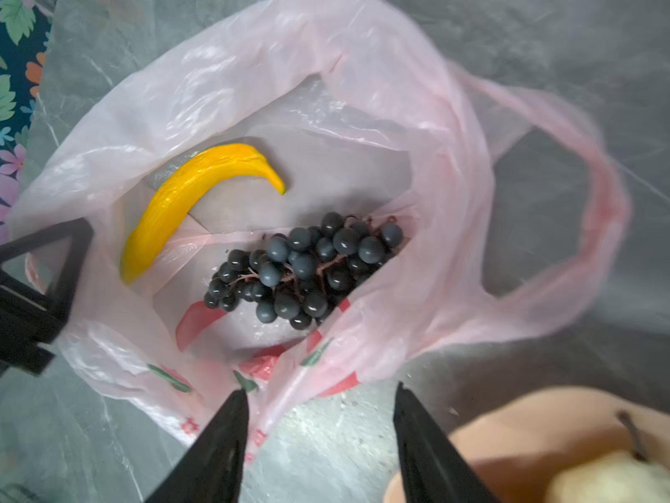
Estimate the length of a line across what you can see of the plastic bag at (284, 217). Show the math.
True span ≈ 38.6 cm
Opposite edges: (73, 308), (561, 100)
Span in the image = √((561 − 73)² + (308 − 100)²) = 530 px
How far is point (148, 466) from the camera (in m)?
0.295
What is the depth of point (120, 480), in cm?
30.5
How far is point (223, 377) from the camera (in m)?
0.251
